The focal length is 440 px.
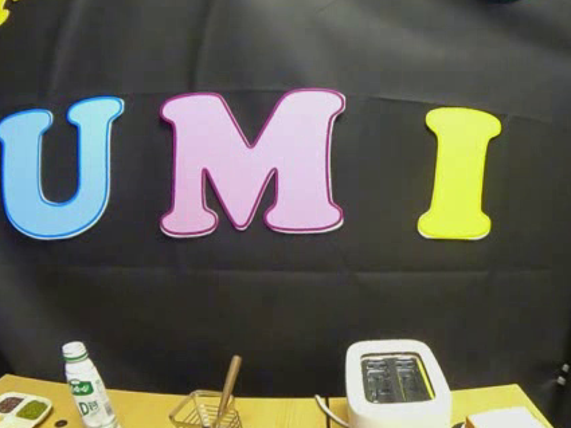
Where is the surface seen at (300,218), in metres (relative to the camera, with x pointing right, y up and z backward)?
(0.029, -0.009, -0.864)

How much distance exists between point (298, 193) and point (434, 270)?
0.338 metres

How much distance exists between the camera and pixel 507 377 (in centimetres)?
86.5

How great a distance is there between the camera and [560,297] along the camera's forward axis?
0.852m

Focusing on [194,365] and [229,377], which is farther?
[194,365]

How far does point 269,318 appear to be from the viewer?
87.8 centimetres

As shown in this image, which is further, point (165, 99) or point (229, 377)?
point (165, 99)

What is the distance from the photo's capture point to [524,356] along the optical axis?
86.1 centimetres

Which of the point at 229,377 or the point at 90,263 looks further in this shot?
the point at 90,263

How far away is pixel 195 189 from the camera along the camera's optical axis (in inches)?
34.27

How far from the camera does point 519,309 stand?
858 mm

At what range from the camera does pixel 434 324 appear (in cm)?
86.5

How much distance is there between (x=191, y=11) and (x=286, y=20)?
0.730ft

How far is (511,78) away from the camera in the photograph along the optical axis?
0.839 m

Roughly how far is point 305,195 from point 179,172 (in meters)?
0.268

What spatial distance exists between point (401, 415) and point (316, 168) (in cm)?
57.3

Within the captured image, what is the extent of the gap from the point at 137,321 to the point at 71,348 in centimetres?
31.2

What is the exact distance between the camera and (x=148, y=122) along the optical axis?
0.870 meters

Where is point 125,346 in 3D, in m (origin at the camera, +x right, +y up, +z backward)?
(-0.383, -0.315, -0.893)

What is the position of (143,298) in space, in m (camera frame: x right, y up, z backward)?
(-0.319, -0.191, -0.887)

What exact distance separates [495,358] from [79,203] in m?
1.036
